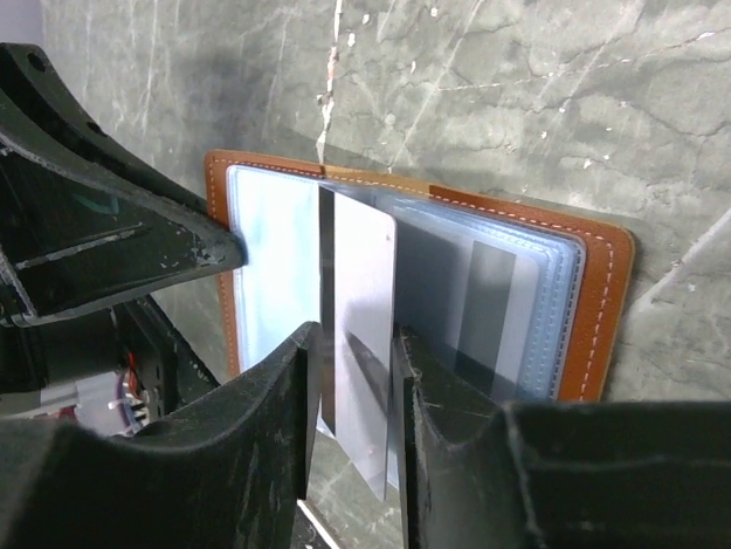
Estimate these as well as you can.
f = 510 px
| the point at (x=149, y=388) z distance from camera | 378 mm |
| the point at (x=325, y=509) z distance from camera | 227 mm |
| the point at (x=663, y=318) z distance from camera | 104 mm |
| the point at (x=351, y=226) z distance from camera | 141 mm |
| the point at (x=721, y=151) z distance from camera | 91 mm |
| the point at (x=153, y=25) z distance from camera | 291 mm |
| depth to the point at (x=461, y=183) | 139 mm |
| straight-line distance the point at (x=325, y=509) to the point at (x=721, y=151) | 204 mm |
